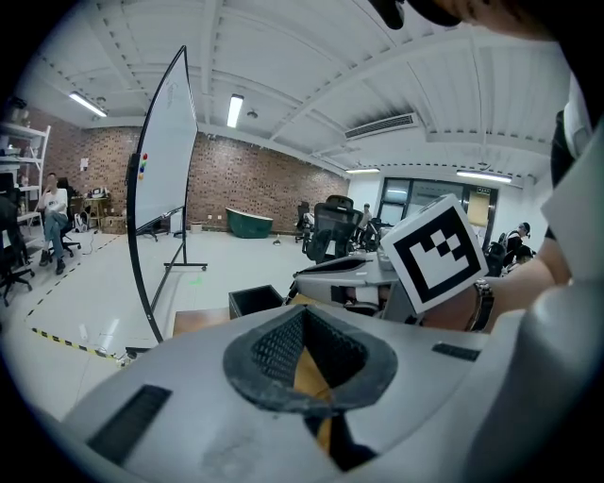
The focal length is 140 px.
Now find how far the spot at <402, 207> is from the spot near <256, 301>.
about 529 centimetres
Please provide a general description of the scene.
The photo shows a spacious indoor workspace with a brick wall, a pale floor and a white ceiling, seen through a wide-angle lens. A whiteboard on a wheeled stand is at the left, and several people and office chairs are in the background. In the foreground are a grey device with a black textured part and a white block bearing a black square marker.
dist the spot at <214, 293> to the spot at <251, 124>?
about 394 centimetres
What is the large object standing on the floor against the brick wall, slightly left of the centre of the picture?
It is a dark green bathtub.
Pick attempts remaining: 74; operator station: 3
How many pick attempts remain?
74 pick attempts
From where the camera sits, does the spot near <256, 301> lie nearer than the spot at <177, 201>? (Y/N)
Y
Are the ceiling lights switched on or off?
Switched on
